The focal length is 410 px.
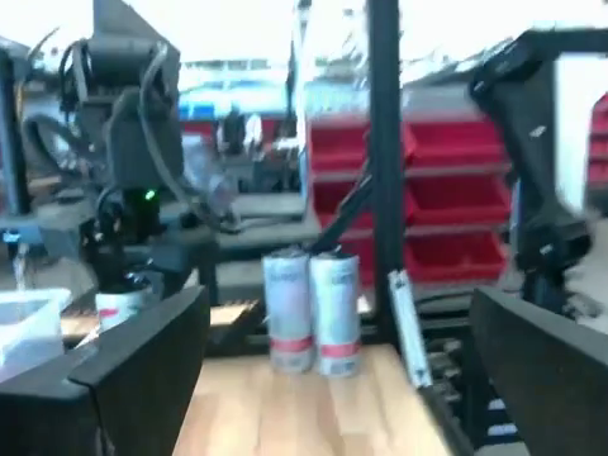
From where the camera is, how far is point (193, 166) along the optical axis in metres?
1.196

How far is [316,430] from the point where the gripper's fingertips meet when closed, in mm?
360

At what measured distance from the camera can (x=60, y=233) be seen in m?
0.354

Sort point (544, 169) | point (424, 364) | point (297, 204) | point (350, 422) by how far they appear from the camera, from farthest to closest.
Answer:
point (297, 204) > point (544, 169) > point (424, 364) > point (350, 422)

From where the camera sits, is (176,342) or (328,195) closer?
(176,342)

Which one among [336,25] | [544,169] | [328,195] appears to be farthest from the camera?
[336,25]

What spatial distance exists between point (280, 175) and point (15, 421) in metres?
3.386

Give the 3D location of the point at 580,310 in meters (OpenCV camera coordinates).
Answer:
(0.405, 0.121, 0.592)

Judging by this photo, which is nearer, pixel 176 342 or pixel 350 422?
pixel 176 342

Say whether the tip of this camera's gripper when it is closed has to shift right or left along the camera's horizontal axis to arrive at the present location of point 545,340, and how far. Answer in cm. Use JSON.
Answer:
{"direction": "right", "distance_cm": 3.6}

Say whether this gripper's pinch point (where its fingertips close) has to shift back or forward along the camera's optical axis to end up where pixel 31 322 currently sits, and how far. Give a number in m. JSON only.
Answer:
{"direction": "forward", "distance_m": 0.254}

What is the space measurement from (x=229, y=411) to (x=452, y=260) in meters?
2.141

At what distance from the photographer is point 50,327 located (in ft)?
1.301

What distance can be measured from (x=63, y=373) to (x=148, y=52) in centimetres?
39.4

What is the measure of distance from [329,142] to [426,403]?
6.344ft

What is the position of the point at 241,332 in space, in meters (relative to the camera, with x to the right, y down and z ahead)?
(-0.088, 0.146, 0.572)

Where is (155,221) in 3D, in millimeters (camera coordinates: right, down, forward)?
(-146, -7, 402)

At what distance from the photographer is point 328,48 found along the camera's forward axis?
3.459m

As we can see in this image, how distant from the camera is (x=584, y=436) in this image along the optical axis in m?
0.069

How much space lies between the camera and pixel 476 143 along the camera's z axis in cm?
228.8

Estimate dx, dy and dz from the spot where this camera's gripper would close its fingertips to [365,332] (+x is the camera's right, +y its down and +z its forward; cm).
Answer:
(7.7, 12.9, 47.6)

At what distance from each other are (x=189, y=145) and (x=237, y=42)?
265.2 cm

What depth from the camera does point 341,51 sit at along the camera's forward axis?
3459 millimetres

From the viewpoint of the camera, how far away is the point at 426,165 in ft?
7.277

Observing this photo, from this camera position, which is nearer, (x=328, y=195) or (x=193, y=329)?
(x=193, y=329)

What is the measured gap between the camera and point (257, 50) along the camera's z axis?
3566mm
